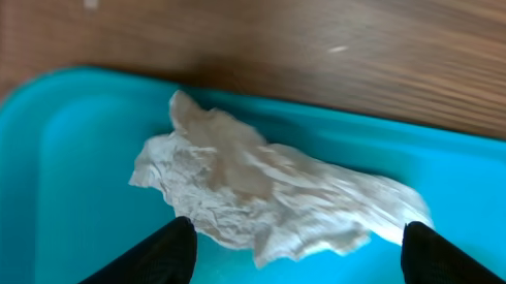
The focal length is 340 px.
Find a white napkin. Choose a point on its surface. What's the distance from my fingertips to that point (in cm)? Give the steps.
Where the fingertips would meet: pixel (297, 235), depth: about 9.5 cm
White napkin: pixel (275, 202), depth: about 15.9 cm
Forward = object depth - fingertip depth = 15.9 - 9.5 = 6.4 cm
Right of the fingertips: about -1.1 cm
Down from the fingertips: about 0.7 cm
Straight-line distance = sqrt(forward^2 + right^2 + down^2) = sqrt(6.4^2 + (-1.1)^2 + 0.7^2) = 6.5 cm
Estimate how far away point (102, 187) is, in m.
0.176
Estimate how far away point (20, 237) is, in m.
0.172
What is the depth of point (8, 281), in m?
0.174
